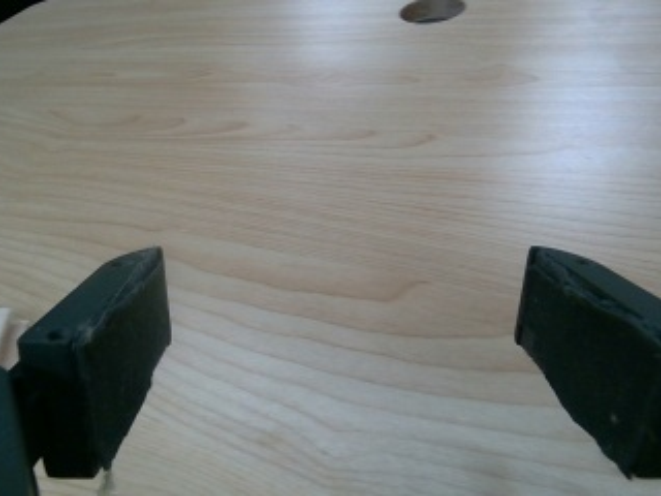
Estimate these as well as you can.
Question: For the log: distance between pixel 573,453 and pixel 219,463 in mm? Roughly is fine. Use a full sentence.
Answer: distance from pixel 573,453 to pixel 219,463 is roughly 108 mm

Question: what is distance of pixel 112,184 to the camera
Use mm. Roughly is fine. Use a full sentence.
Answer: Measured from the camera, pixel 112,184 is 264 mm away.

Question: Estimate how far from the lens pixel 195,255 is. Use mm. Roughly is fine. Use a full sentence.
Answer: Pixel 195,255 is at a depth of 213 mm.

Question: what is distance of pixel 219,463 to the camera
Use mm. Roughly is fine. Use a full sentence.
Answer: The z-distance from the camera to pixel 219,463 is 146 mm.

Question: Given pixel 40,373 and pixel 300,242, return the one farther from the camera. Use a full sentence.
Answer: Between pixel 40,373 and pixel 300,242, the one lying at greater depth is pixel 300,242.

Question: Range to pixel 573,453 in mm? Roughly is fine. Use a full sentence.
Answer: The camera sees pixel 573,453 at a depth of 134 mm.

